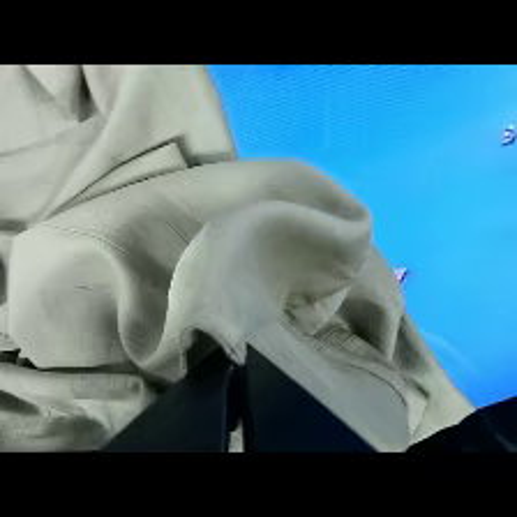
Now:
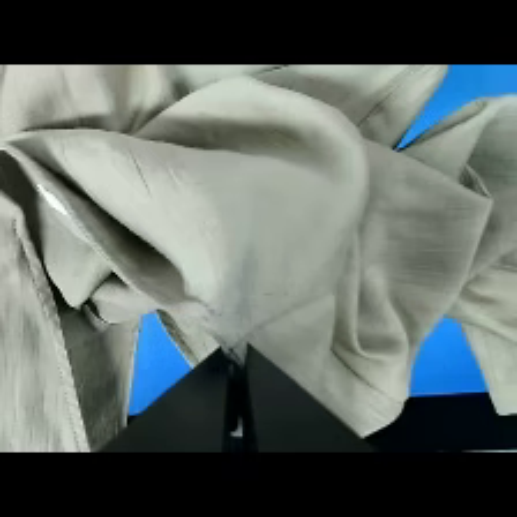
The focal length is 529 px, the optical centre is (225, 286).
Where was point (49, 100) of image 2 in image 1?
out of view
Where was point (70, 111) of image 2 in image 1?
out of view
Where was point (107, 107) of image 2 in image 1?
out of view
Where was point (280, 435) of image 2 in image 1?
on the gripper
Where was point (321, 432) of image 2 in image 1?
on the gripper
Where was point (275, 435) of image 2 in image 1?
on the gripper
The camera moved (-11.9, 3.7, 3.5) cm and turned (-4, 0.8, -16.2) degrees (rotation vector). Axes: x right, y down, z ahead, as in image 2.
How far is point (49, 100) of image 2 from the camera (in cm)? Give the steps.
Match in image 1: out of view, so can't triangulate
Depth ≈ 27.0 cm
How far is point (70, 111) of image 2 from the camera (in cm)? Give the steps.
Match in image 1: out of view, so can't triangulate
Depth ≈ 27.3 cm
